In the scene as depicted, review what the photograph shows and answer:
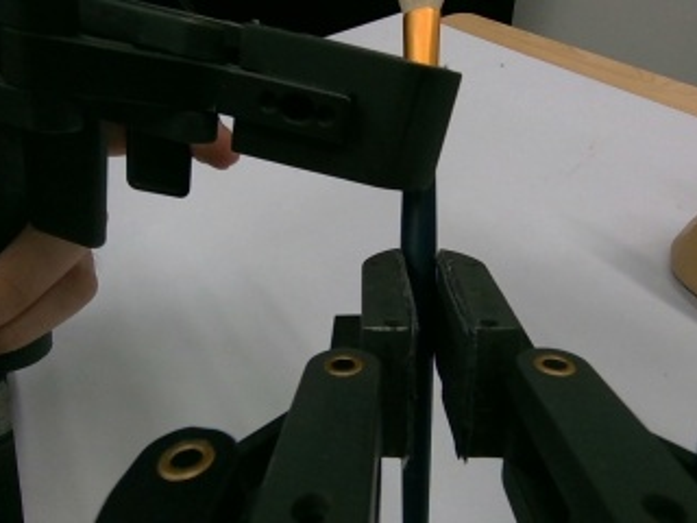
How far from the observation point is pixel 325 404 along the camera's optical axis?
0.061 m

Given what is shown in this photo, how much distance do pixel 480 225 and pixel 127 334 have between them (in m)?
0.219

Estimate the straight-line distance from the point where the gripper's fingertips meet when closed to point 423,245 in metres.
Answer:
0.028

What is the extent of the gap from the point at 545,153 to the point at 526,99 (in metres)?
0.090

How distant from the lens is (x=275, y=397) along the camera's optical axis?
0.754ft

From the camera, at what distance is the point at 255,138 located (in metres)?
0.095

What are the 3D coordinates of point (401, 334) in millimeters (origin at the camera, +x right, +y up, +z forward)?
(8, -11, 71)

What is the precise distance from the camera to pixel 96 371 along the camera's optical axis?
252mm

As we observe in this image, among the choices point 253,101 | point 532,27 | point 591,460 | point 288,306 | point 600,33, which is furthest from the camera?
point 532,27

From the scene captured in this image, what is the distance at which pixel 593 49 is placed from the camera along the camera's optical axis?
142.0cm

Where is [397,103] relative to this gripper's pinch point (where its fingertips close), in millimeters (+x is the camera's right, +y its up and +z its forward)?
(-9, 30, -41)

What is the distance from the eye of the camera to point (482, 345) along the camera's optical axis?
7.0 cm

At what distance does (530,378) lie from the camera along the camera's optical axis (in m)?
0.064

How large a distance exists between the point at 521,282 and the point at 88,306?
0.830ft

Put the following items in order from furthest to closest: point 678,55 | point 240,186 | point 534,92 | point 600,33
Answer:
point 600,33, point 678,55, point 534,92, point 240,186

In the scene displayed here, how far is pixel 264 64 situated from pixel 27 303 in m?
0.117

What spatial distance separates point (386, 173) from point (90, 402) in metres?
0.228

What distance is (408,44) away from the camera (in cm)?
8.5

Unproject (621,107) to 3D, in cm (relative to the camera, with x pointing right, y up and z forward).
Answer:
(23.2, 13.0, 38.5)

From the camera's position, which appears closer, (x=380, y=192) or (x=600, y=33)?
(x=380, y=192)

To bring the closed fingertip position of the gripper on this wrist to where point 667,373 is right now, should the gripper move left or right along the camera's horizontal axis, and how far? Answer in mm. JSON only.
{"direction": "right", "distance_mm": 134}

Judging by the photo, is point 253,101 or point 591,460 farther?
point 253,101

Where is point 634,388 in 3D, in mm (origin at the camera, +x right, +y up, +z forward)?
(132, -59, 209)

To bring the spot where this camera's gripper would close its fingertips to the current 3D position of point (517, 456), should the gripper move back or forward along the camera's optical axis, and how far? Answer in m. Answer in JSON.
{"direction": "back", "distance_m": 0.043}

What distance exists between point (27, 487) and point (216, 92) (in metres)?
0.209

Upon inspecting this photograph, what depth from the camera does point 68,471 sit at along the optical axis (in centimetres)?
21.5

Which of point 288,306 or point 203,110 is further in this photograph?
point 288,306
